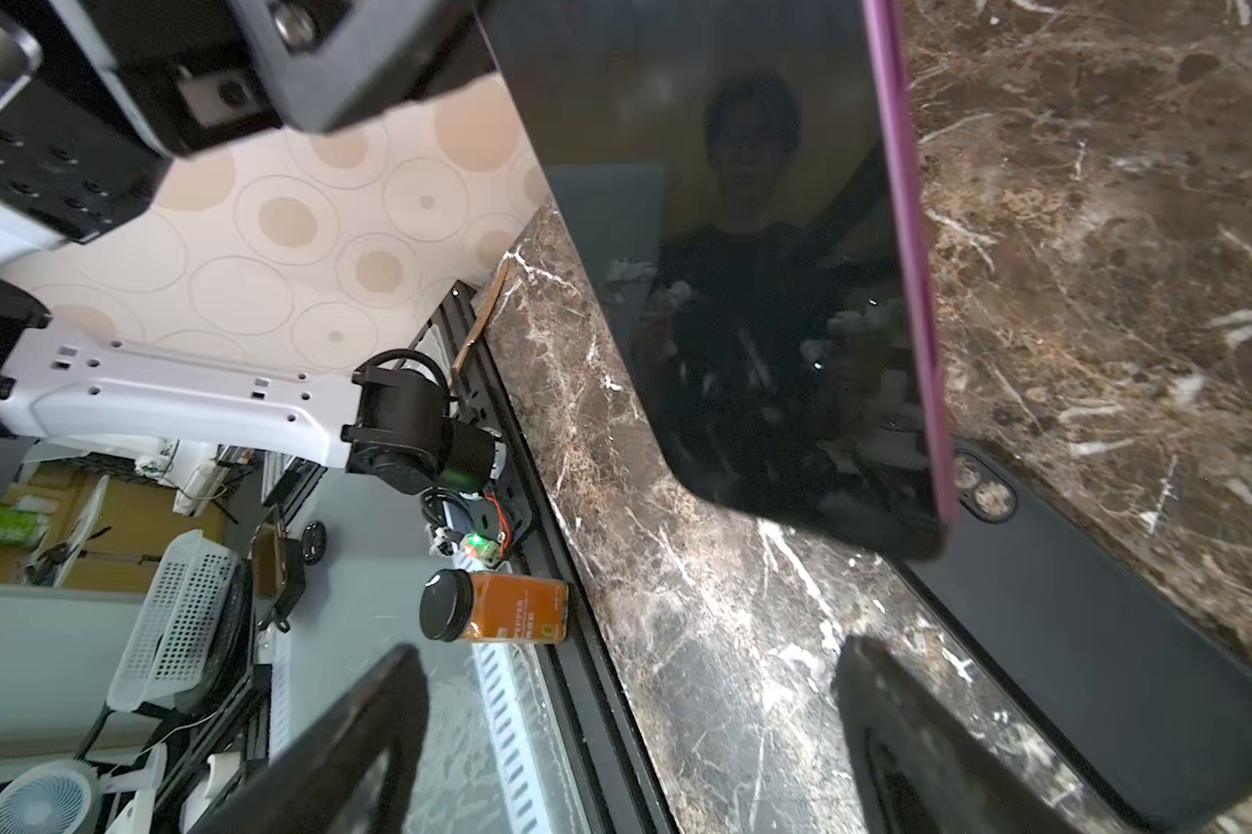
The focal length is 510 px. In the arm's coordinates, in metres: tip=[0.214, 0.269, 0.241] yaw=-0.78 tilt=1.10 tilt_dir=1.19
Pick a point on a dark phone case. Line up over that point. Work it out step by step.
Dark phone case: pixel (1154, 710)
Spot straight below the gripper: (907, 667)
Error right in the image ≈ 0.088 m
Error up in the image ≈ -0.015 m
Image right, in the arm's axes = (cos(yaw), sin(yaw)) = (cos(-0.78), sin(-0.78)) = (0.711, -0.703)
Image up, in the arm's axes = (-sin(yaw), cos(yaw)) = (0.703, 0.711)
Move = error right × image right + error up × image up = 0.088 × (0.711, -0.703) + (-0.015) × (0.703, 0.711) = (0.052, -0.073) m
Target = tip + move = (0.214, 0.269) + (0.052, -0.073) = (0.266, 0.196) m
Distance to move = √(0.052² + (-0.073)²) = 0.090 m
Lined up before moving (within 0.02 m)? 0.090 ≥ 0.02, so no
